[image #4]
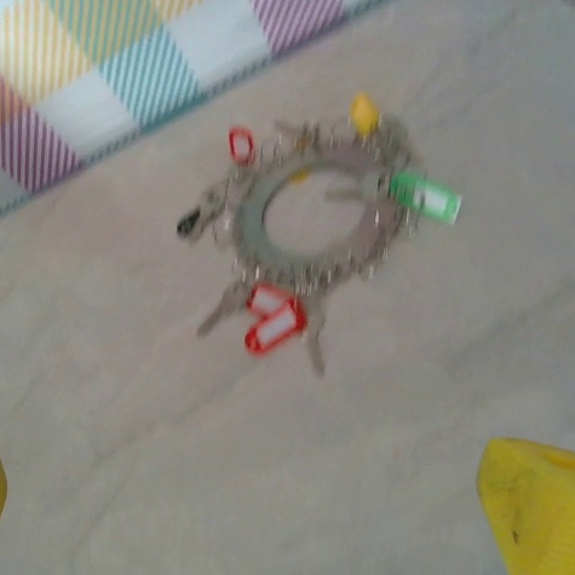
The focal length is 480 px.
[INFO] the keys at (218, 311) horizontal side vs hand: Left
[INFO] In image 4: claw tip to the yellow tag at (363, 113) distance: 0.36 metres
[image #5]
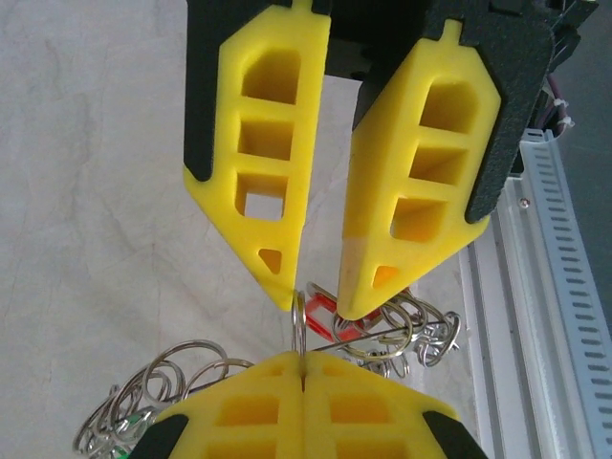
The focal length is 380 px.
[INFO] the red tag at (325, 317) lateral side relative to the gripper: Right
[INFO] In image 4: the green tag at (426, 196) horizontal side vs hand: Right
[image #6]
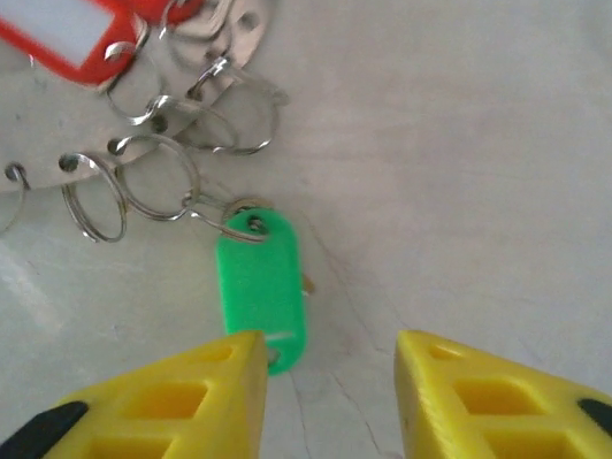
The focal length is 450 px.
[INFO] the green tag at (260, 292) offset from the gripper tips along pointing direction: 0.03 metres
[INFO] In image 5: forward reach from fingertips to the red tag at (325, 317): 0.18 metres
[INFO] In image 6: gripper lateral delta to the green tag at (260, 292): Left: 0.02 metres
